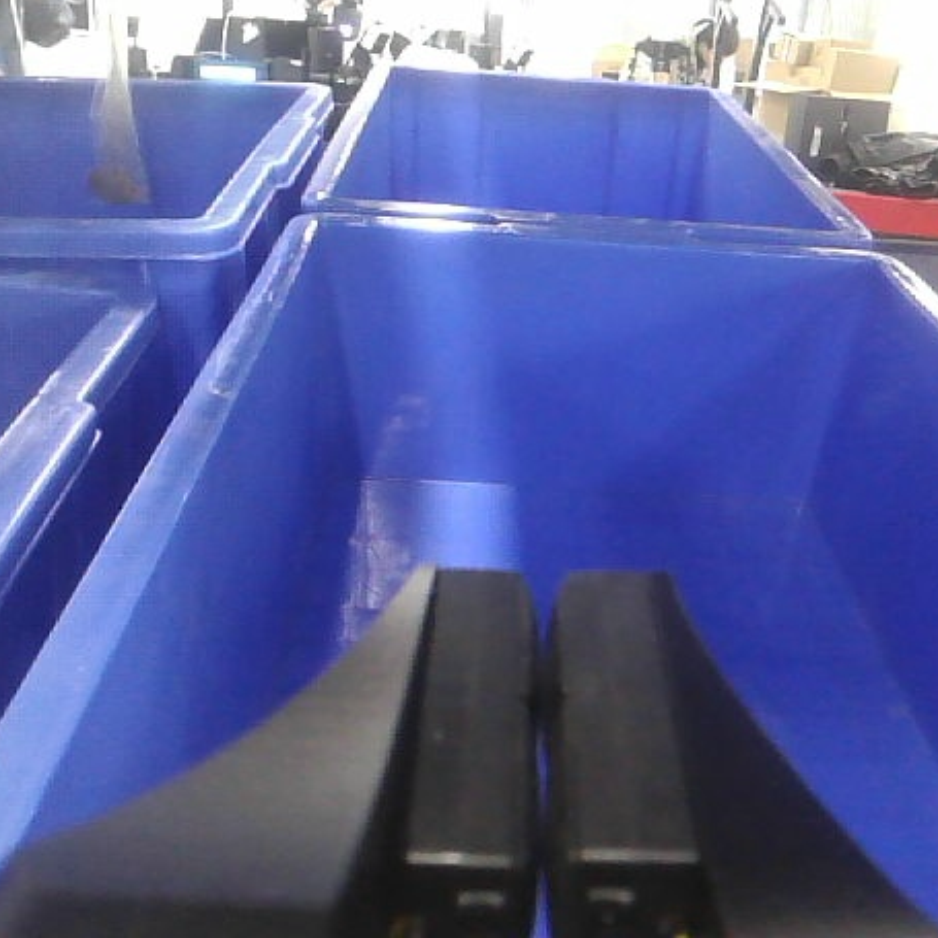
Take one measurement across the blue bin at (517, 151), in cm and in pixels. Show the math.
Real span ~ 34.5 cm
Edges: (333, 138), (808, 173)
Apparent span = sqrt((808 - 333)**2 + (173 - 138)**2) = 476 px
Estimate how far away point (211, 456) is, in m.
0.350
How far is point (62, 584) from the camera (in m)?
0.361
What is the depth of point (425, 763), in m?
0.087
